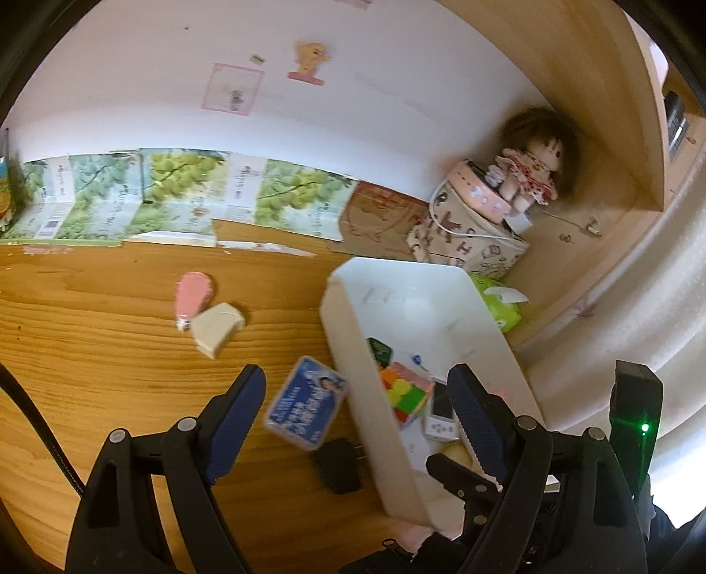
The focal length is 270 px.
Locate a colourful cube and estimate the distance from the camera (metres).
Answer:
(404, 390), 0.262 metres

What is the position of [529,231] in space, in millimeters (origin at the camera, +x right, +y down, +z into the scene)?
(368, -134, 471)

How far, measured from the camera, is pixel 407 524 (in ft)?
0.726

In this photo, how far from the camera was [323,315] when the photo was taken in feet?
1.120

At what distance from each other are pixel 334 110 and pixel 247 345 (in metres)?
0.335

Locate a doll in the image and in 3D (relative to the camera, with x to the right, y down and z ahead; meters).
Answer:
(529, 172), at (0.302, -0.210, 0.358)

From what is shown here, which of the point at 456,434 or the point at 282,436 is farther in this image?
the point at 456,434

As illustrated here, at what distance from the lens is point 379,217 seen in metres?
0.516

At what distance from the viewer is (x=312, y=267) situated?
40.5cm

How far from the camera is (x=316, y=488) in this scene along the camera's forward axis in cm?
22.0

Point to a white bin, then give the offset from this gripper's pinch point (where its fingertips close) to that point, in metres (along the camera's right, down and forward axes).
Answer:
(348, 335), offset (-0.005, 0.006, 0.148)

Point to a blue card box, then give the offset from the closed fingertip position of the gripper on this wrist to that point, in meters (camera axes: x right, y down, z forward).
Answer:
[306,404], offset (-0.045, 0.070, 0.112)

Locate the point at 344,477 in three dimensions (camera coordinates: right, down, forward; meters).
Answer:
(-0.009, 0.177, 0.220)

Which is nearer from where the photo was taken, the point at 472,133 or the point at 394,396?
the point at 394,396

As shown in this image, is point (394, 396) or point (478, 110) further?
point (478, 110)

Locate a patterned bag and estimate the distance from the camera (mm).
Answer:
(467, 247), 425 mm

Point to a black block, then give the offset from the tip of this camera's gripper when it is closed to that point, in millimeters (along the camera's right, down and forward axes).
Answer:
[337, 463], offset (-16, 128, 96)

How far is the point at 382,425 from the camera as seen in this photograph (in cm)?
22.3

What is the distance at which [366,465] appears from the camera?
25.5 cm

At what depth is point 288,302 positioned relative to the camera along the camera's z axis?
349 millimetres

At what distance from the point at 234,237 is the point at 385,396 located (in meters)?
0.311

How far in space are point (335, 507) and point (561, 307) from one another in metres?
0.505

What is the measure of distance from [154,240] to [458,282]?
47.6 centimetres
